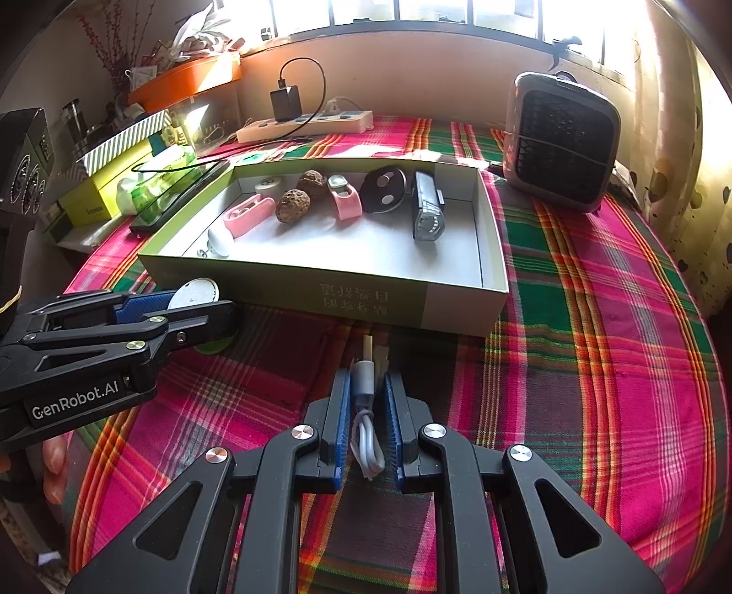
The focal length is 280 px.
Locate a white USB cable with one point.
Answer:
[366, 402]

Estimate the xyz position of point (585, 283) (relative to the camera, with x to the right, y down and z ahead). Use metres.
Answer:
(0.164, -0.017, 0.160)

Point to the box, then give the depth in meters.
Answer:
(379, 302), 0.136 meters

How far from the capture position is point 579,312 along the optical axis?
0.480 ft

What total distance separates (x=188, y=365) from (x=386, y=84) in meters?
0.583

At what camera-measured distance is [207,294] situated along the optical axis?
5.20 inches

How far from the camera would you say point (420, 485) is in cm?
6.6

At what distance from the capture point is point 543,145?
18.9 cm

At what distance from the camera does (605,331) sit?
0.439 feet

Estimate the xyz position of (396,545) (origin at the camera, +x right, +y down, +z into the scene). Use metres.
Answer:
(0.013, 0.096, 0.082)

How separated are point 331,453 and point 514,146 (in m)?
0.285

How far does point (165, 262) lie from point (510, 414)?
21.9 centimetres

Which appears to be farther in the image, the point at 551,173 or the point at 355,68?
the point at 355,68

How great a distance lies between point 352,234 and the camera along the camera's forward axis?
0.667 feet

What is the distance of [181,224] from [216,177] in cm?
17.0

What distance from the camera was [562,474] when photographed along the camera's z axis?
0.293ft

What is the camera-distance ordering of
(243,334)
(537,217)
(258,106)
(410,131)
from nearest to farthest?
(243,334) < (537,217) < (410,131) < (258,106)

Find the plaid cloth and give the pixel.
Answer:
(618,365)

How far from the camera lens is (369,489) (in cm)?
10.0

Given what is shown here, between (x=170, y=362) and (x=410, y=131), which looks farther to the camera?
(x=410, y=131)
